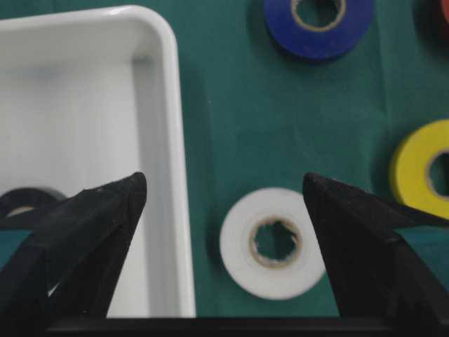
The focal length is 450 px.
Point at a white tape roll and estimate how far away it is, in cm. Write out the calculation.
Pixel: (269, 279)
Edges: (251, 193), (286, 298)
Span in pixels = √((286 - 251)² + (298 - 193)²) = 111 px
Actual span ≈ 7.6 cm
Depth = focal length · actual span / span in pixels = 450 · 7.6 / 111 = 30.8 cm
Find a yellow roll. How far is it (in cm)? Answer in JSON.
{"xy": [415, 154], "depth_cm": 30.0}
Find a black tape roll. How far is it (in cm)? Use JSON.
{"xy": [27, 198], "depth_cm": 32.0}
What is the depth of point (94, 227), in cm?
11.5
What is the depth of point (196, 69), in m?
0.34
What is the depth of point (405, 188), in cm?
30.0
